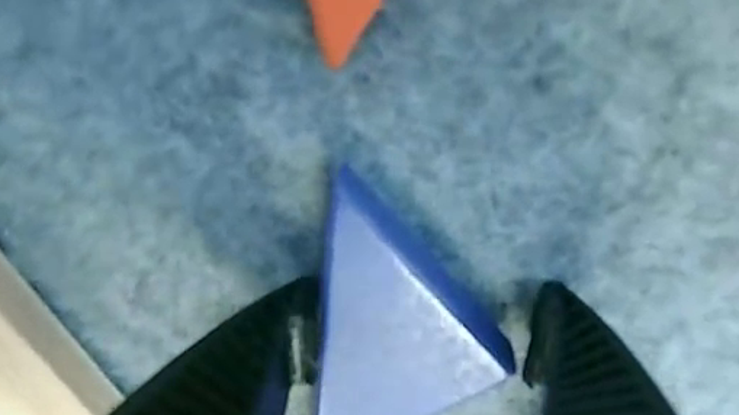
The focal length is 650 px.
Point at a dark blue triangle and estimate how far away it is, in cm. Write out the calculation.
Location: (413, 347)
Edges: (322, 320), (499, 330)
Span in pixels = √((499 - 322)² + (330 - 320)²) = 177 px
Actual span ≈ 3.2 cm
Depth = focal length · actual span / span in pixels = 650 · 3.2 / 177 = 11.8 cm
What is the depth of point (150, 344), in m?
0.13
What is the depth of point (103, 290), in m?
0.12
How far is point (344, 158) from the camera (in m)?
0.11
